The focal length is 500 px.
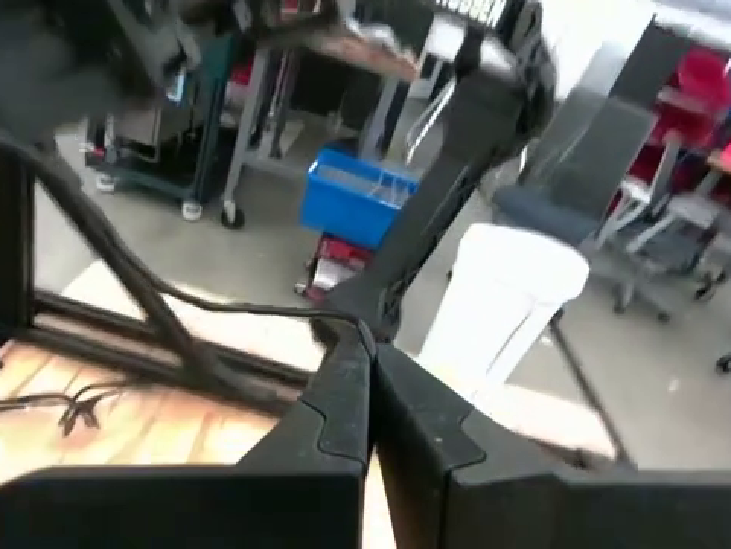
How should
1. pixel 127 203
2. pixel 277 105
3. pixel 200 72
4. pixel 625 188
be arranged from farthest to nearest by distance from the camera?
pixel 277 105 > pixel 625 188 > pixel 127 203 > pixel 200 72

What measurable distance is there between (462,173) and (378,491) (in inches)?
12.83

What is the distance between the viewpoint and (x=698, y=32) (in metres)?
4.233

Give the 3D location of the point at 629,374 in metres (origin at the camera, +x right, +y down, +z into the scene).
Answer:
(1.315, 0.500, 2.577)

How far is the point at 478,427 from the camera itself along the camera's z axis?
0.228ft

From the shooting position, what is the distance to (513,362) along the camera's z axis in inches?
74.57

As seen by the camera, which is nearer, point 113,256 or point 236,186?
point 113,256

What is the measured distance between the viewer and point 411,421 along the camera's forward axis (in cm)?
7.3

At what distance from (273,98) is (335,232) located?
3.628 feet

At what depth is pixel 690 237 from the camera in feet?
10.928

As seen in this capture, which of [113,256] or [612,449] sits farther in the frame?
[612,449]

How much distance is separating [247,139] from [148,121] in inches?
19.44

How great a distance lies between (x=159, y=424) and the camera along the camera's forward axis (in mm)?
477

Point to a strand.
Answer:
(233, 310)

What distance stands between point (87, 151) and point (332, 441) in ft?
8.631

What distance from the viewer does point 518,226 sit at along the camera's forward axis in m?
2.532

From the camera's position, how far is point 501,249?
1.672 metres

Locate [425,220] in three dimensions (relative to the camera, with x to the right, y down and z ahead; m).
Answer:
(0.056, -0.051, 0.478)
